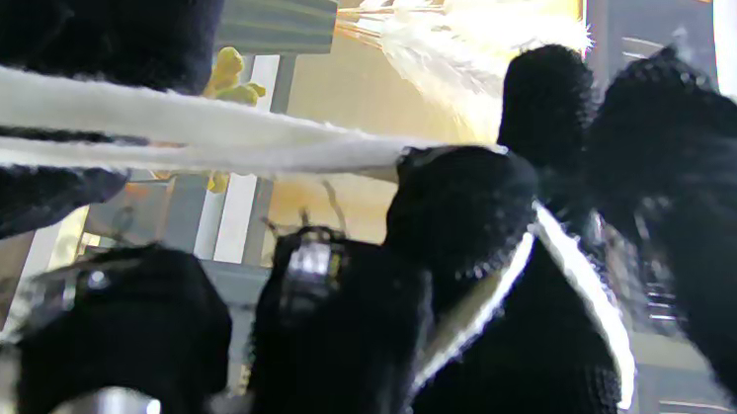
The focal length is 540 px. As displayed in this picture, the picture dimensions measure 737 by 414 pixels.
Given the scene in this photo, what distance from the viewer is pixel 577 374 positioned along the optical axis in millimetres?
106

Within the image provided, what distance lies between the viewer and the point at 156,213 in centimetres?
49.3

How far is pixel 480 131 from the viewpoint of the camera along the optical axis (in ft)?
1.97

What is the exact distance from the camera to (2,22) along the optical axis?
129mm

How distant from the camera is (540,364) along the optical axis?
4.21 inches

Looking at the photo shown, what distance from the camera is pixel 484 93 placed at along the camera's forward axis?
0.61 meters

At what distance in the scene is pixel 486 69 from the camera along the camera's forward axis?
2.017 ft

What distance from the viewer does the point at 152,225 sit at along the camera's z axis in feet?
1.61

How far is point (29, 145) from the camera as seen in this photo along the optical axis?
0.11m
